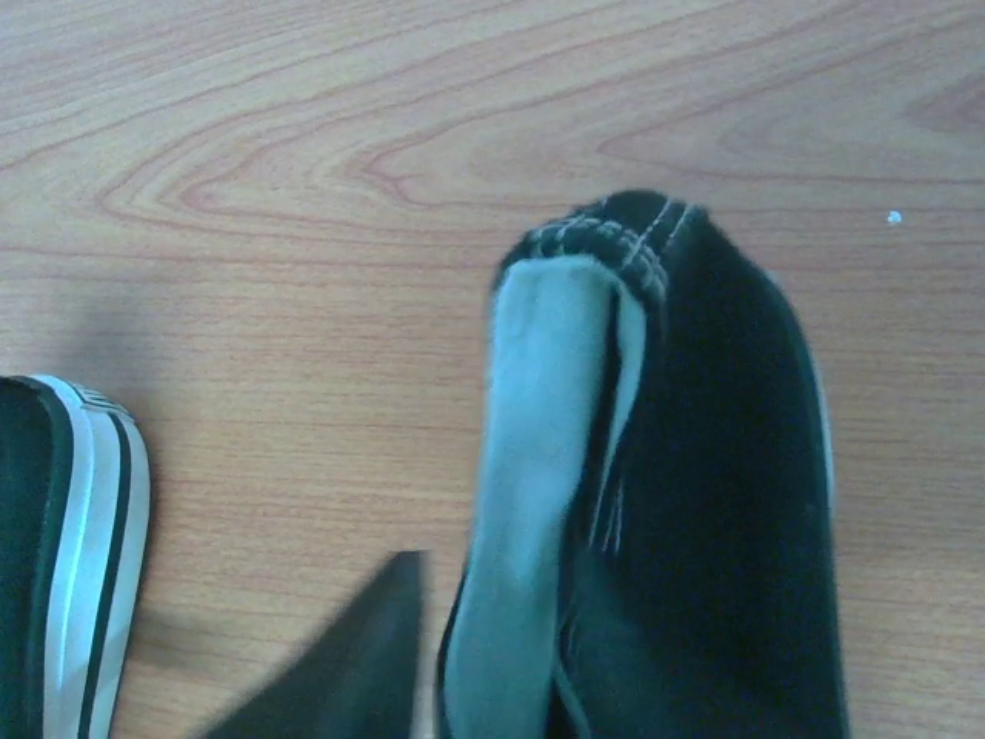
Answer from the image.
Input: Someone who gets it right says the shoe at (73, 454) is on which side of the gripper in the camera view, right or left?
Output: left
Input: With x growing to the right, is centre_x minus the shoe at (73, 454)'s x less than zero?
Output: no
